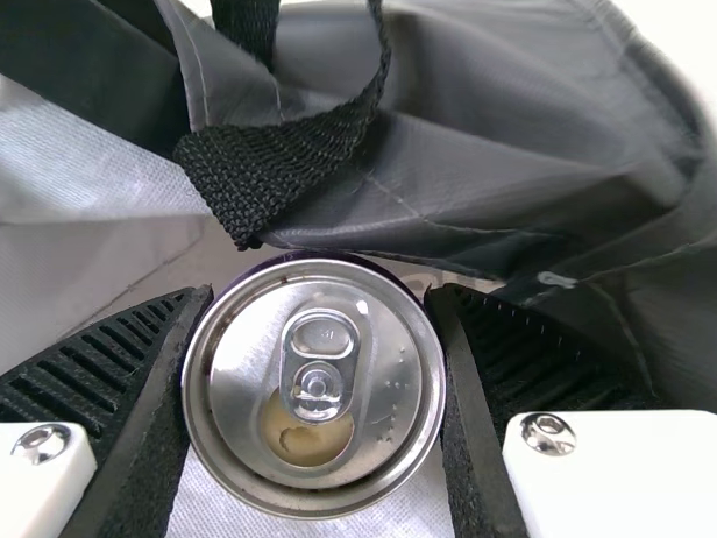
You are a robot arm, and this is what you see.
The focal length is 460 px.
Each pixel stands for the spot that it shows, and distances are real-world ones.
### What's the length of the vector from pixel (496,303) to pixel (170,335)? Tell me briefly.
About 7.1 centimetres.

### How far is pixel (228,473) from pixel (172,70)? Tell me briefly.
The distance is about 9.0 centimetres.

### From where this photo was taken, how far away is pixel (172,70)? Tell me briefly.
I'd estimate 10.5 centimetres.

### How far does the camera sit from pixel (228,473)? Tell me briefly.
Its depth is about 9.0 centimetres.

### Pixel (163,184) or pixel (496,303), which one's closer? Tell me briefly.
That's pixel (496,303).

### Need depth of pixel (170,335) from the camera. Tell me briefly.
The camera is 9.4 centimetres from pixel (170,335).

